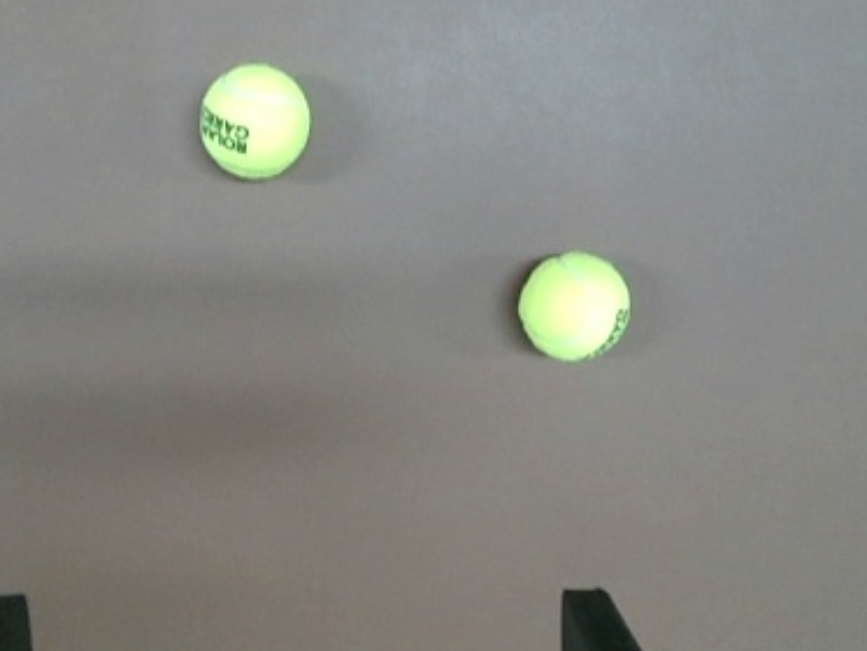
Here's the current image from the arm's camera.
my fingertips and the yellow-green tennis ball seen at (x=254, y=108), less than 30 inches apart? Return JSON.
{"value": true}

